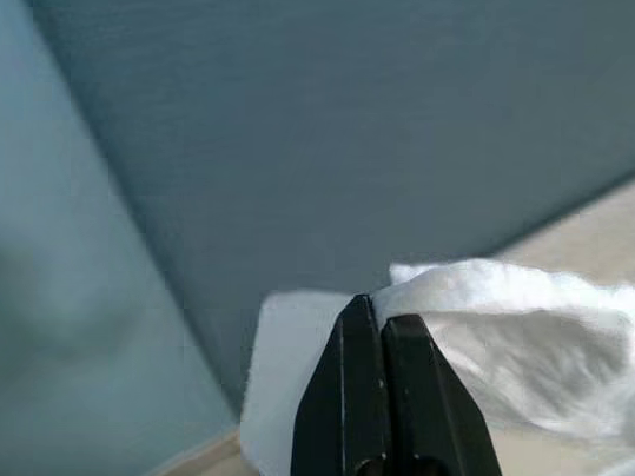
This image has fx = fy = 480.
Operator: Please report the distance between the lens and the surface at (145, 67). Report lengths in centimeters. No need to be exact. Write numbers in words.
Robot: Twenty-eight centimetres.
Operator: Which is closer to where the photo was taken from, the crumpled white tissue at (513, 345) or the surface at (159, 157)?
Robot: The crumpled white tissue at (513, 345).
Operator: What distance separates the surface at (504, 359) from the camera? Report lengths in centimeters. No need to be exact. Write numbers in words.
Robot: Eleven centimetres.
